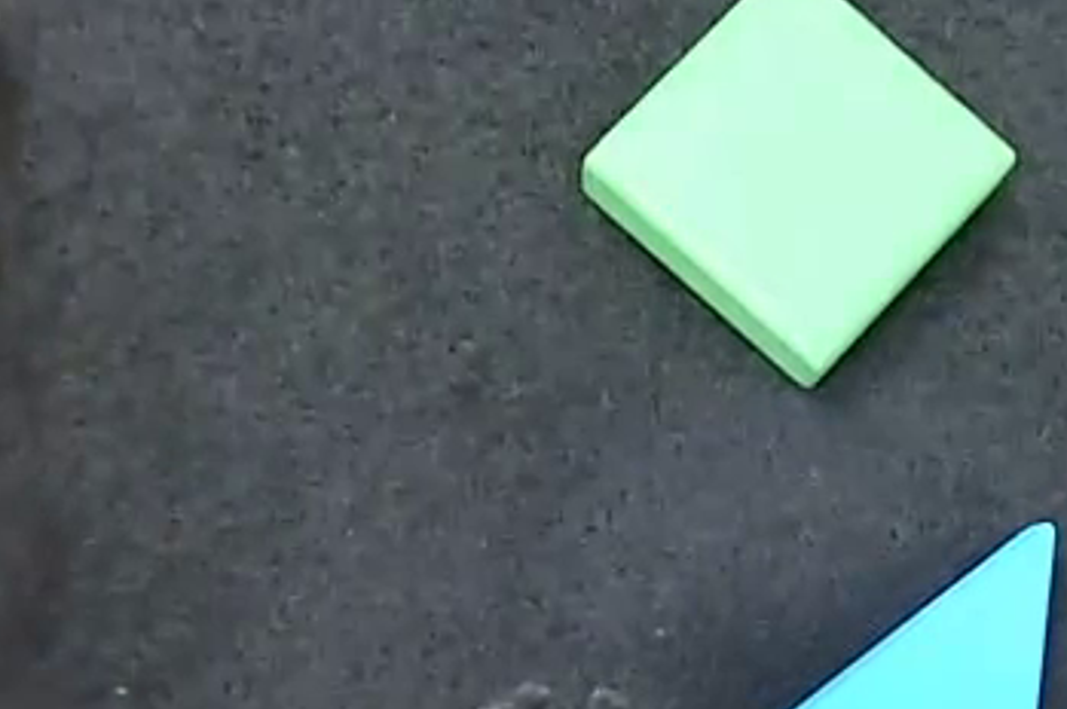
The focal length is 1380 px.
Is the green square too wide for the fingers, given they open to 0.7 inches? yes
The camera is staying still. Which way should the green square move so it's centred from side to side in the photo? left
